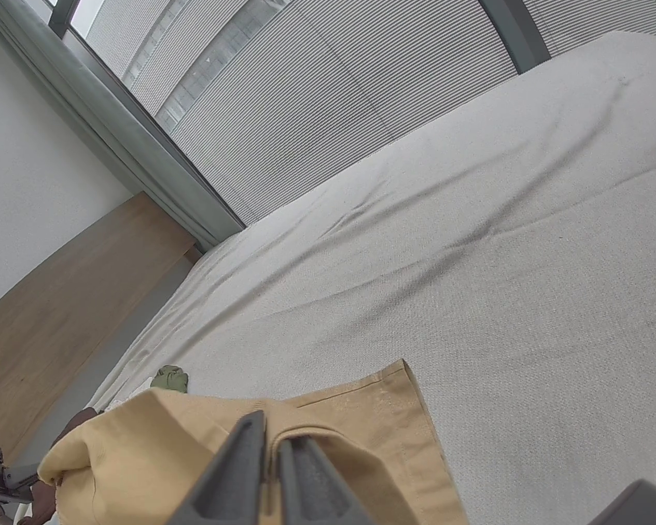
Q1. Report the depth value at the spot at pixel (232, 276). (Unit: m)
A1. 0.705m.

Q2. Report the depth value at the spot at pixel (380, 433). (Unit: m)
A2. 0.179m.

Q3. Report the depth value at the spot at pixel (372, 239). (Unit: m)
A3. 0.420m.

Q4. Report the depth value at the spot at pixel (490, 183). (Unit: m)
A4. 0.343m.

Q5. Report the depth value at the spot at pixel (379, 189). (Unit: m)
A5. 0.569m.

Q6. Report the depth value at the spot at pixel (455, 103). (Unit: m)
A6. 0.841m.

Q7. Looking at this photo, what's the depth of the spot at pixel (114, 247)? (Unit: m)
A7. 0.902m.

